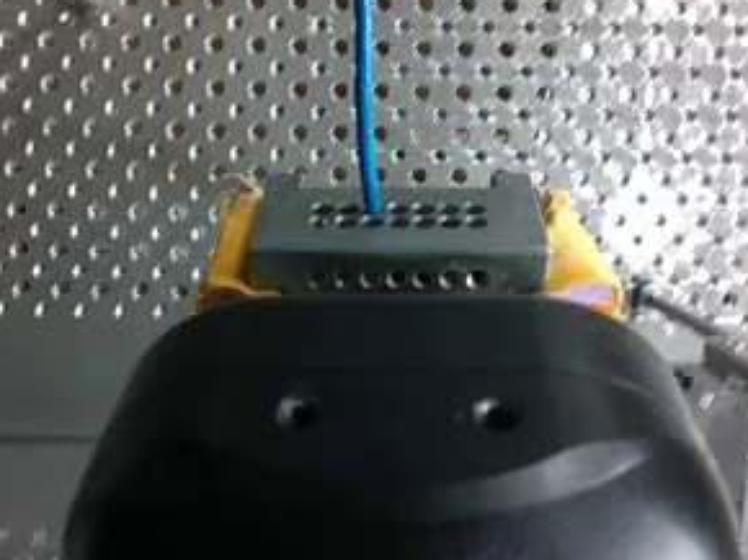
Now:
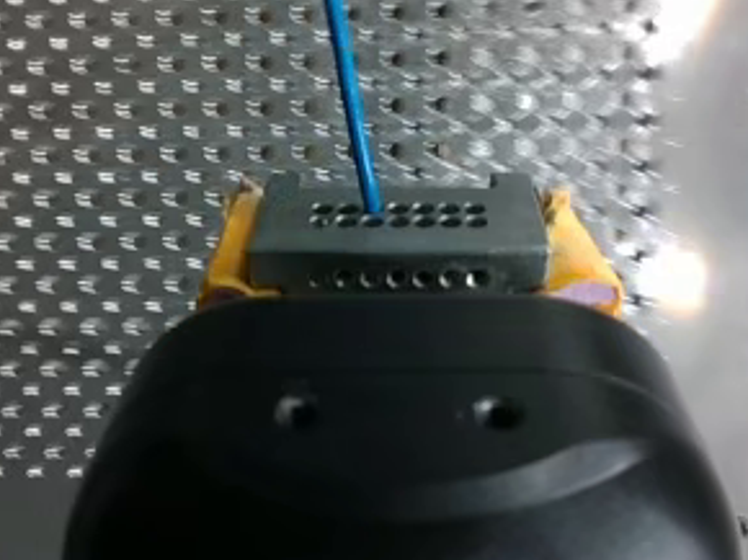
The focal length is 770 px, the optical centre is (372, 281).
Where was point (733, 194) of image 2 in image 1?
out of view
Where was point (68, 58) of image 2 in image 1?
out of view
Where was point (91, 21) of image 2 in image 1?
out of view
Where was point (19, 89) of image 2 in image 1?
out of view
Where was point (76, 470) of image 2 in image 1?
hidden
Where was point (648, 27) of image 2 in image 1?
out of view
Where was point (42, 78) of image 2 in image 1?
out of view
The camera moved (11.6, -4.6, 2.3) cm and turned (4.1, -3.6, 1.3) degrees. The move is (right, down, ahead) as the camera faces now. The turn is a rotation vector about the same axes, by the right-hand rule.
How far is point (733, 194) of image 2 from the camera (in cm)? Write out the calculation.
In image 1: out of view, so can't triangulate
Depth by eye ≈ 34.1 cm
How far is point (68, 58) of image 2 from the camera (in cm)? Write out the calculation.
In image 1: out of view, so can't triangulate
Depth by eye ≈ 35.1 cm
